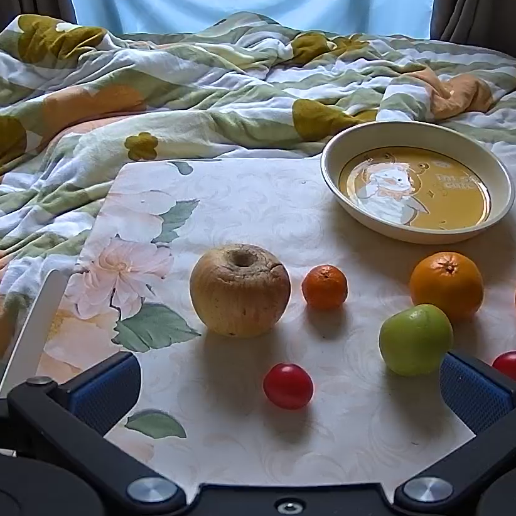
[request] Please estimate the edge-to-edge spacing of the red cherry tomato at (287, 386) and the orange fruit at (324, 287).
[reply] 6.5 cm.
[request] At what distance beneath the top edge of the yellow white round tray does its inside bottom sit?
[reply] 2.9 cm.
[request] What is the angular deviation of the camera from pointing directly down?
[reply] 45°.
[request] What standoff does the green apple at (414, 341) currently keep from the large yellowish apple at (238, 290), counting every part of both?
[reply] 6.7 cm.
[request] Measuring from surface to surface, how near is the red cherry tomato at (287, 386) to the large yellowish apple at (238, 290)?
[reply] 2.8 cm.
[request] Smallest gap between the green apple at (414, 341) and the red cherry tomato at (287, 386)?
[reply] 5.1 cm.
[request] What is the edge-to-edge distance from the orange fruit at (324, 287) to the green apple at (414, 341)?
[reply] 5.1 cm.
